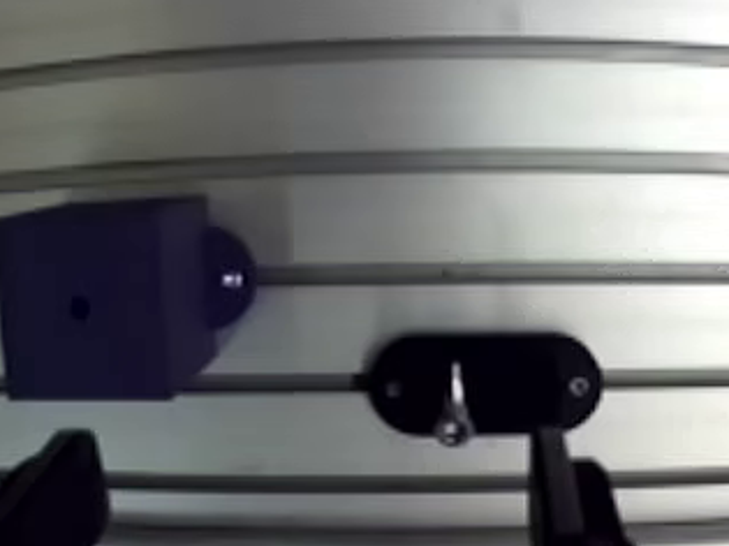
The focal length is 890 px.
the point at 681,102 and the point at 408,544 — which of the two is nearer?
the point at 681,102

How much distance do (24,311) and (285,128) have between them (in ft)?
0.452

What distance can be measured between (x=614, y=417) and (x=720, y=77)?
16.5 centimetres

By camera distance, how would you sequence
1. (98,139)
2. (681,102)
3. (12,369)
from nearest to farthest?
1. (12,369)
2. (681,102)
3. (98,139)

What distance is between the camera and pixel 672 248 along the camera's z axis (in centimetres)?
38.2

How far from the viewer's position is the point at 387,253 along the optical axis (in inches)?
15.51

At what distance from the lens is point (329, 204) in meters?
0.394

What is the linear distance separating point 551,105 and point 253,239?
0.145 meters

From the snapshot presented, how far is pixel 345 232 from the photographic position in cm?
39.5

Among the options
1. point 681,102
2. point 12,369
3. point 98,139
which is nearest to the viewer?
point 12,369

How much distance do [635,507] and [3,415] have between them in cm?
31.9

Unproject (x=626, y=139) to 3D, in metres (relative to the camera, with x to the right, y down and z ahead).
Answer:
(0.114, -0.060, 0.377)

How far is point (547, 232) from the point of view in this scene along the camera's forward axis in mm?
386

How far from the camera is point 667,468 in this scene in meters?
0.407

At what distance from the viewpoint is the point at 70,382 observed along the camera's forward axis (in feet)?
1.121

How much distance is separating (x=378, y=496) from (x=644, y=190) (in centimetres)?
18.9

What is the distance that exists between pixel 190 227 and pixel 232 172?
41 mm

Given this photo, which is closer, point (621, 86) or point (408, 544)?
point (621, 86)

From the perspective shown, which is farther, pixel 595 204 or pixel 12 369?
pixel 595 204

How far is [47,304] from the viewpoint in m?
0.339

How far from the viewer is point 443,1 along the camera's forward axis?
37.6 centimetres

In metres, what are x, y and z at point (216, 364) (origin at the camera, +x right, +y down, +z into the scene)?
(-0.069, 0.042, 0.409)

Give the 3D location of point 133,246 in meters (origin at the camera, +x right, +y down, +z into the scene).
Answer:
(-0.088, -0.011, 0.332)
